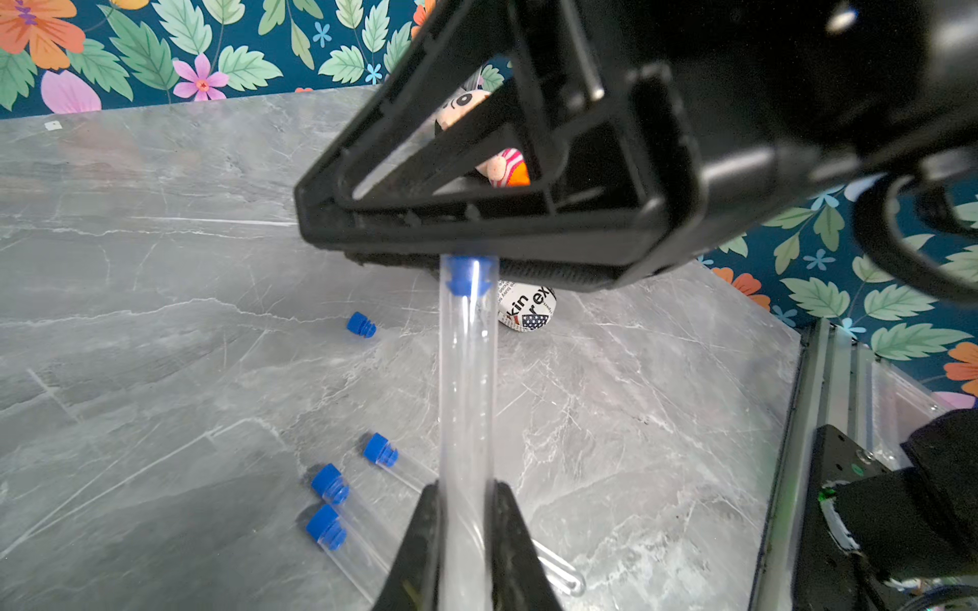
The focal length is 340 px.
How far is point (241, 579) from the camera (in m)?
0.181
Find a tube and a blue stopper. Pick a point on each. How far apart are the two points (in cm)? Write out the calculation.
Tube: pixel (341, 542), depth ≈ 19.5 cm
Blue stopper: pixel (331, 487), depth ≈ 20.6 cm
Difference across the image ≈ 2.6 cm
Depth difference = 20.6 − 19.5 = 1.1 cm
Straight-line distance = √(difference across the image² + depth difference²) = √(2.6² + 1.1²) = 2.8 cm
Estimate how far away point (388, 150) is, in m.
0.081
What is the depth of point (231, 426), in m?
0.222
